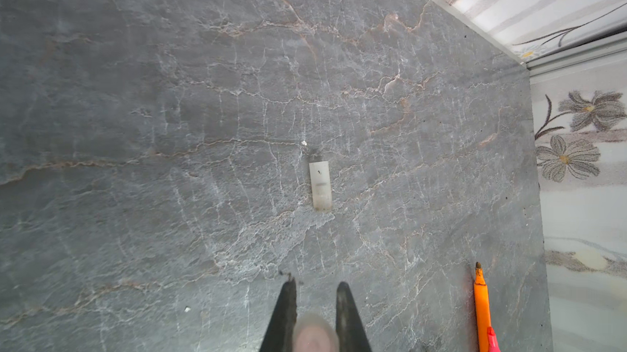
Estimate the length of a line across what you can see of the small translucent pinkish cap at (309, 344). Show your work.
Real size ≈ 1.2 cm
Edges: (292, 344), (338, 344)
Size in pixels = 338 − 292 = 46 px
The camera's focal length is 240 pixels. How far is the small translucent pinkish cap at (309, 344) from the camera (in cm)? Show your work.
Depth = focal length × real size ÷ size in pixels = 240 × 1.2 ÷ 46 = 6.3 cm
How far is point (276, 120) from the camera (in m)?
0.182
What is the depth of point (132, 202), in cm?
13.0
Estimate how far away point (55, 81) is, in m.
0.118
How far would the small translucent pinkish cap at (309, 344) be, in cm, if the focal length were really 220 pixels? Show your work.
Depth = focal length × real size ÷ size in pixels = 220 × 1.2 ÷ 46 = 5.7 cm
